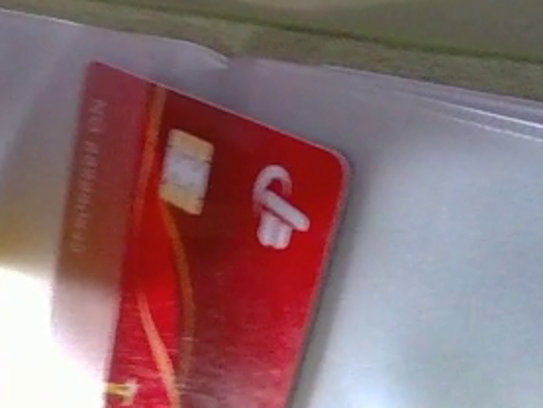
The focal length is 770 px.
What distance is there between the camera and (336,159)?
0.369 feet

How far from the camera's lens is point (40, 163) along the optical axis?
0.144m

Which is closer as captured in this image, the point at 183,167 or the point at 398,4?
the point at 398,4

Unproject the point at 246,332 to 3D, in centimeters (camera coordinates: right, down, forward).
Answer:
(-0.4, 2.1, 12.4)

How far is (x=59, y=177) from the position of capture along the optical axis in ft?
0.464

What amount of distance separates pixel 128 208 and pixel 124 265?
0.011 metres

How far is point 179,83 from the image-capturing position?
12.5 cm

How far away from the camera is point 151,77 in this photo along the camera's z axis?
0.128 meters

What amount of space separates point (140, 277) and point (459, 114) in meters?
0.062

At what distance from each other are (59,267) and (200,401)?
39 mm

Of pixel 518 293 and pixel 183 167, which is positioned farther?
pixel 183 167

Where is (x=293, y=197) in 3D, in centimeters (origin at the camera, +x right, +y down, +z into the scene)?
(0.3, -0.1, 11.7)

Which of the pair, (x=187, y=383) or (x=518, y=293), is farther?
(x=187, y=383)

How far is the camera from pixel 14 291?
152 mm

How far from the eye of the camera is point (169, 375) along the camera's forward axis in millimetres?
134

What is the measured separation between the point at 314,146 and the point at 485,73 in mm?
26

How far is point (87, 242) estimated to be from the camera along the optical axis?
0.459 feet

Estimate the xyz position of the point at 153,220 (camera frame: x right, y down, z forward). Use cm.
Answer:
(-2.0, 0.3, 13.1)

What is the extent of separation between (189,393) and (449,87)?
68mm

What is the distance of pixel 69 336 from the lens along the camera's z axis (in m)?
0.146
